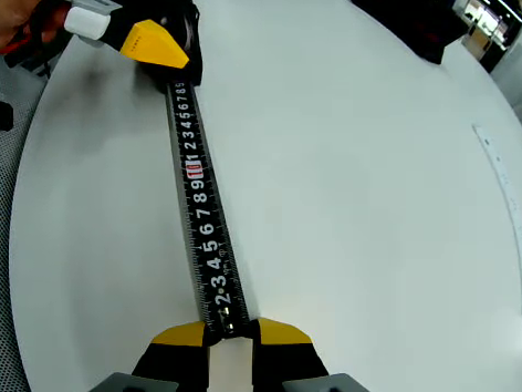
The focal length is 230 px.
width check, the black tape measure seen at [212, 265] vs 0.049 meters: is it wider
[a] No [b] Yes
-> [a] No
